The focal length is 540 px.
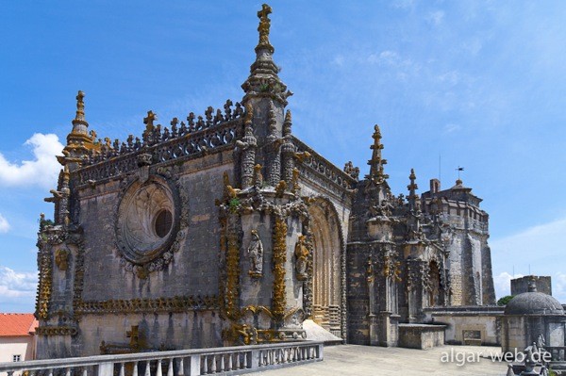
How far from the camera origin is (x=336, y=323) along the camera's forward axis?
2150cm

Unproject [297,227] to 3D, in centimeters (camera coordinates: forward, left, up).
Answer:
(1653, -45, -122)

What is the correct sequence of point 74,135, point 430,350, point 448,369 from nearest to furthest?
point 448,369, point 430,350, point 74,135

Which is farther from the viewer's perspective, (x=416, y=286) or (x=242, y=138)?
(x=416, y=286)

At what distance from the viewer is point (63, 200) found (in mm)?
24031

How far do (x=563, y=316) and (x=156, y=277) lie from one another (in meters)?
13.3

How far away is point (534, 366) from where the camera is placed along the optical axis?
31.5 ft

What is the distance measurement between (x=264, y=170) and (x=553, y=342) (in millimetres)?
9903

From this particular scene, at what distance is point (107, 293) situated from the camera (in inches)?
845

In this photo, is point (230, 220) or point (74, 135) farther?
point (74, 135)

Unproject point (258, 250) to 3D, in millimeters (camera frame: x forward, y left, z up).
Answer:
(15766, 704, -1822)

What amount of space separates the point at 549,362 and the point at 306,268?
270 inches

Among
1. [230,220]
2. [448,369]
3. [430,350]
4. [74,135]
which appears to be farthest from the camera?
[74,135]

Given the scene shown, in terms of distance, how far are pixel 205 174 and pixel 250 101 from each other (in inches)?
122

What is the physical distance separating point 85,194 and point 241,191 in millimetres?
10440

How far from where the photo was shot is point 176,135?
805 inches

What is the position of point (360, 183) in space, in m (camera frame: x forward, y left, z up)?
(24.12, -3.48, 0.21)

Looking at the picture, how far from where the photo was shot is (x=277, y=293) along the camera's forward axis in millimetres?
15570

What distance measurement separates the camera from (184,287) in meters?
18.4

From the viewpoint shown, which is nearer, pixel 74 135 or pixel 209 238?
pixel 209 238

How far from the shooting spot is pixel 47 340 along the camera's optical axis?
2317 centimetres

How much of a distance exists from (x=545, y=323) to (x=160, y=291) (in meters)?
12.5

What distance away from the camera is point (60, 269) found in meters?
23.0
